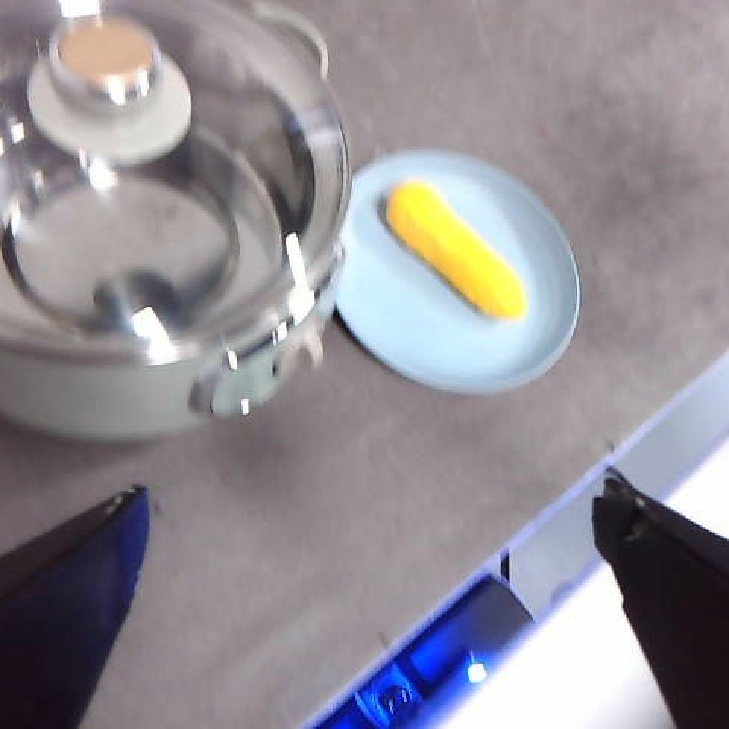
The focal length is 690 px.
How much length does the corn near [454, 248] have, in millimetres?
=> 137 mm.
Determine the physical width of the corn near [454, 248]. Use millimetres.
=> 41 mm.
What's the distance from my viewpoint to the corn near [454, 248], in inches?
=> 19.9 in.
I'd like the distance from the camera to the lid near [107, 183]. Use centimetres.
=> 44.6 cm.
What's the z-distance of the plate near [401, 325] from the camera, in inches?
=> 19.6 in.
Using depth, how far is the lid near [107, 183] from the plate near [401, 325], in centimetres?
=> 21.8 cm.
